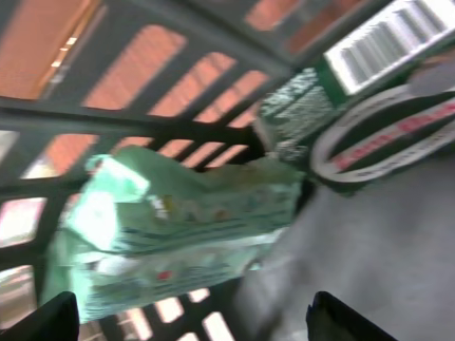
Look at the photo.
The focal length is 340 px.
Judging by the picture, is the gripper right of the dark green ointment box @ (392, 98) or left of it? Left
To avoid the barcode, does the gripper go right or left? Left
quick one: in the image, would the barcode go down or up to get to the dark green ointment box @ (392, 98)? Down
